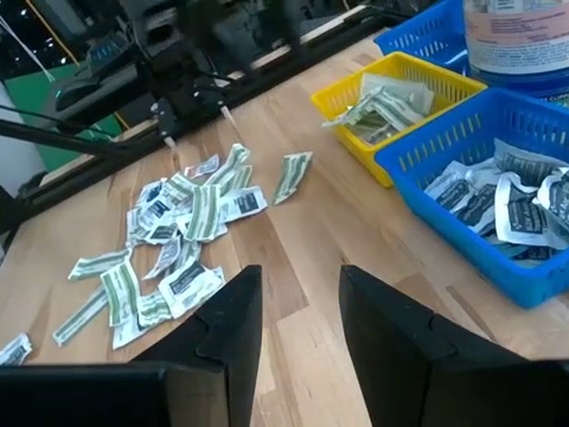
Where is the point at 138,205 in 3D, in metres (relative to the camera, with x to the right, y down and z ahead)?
(-0.204, -0.011, 0.524)

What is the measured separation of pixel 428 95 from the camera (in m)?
0.386

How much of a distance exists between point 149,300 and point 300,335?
0.528 feet

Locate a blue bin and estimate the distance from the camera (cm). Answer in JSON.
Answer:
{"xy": [440, 160], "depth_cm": 32.0}

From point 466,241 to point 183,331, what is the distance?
208 millimetres

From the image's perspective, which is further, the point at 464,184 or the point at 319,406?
the point at 464,184

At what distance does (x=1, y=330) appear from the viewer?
43.1 cm

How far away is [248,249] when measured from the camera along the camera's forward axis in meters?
0.371

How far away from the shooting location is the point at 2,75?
2947mm

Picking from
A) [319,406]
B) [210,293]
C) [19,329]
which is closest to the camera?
[319,406]

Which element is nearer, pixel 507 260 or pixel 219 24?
pixel 507 260

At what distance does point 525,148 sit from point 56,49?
373.5 cm

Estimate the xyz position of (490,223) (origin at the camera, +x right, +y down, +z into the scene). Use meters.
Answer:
(0.131, 0.006, 0.248)

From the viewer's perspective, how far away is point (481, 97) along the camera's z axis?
30.7 centimetres

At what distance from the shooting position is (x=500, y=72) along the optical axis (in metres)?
0.297

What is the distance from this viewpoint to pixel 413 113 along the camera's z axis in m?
0.369

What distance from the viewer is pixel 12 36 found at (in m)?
2.940

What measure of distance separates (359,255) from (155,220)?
0.271 metres
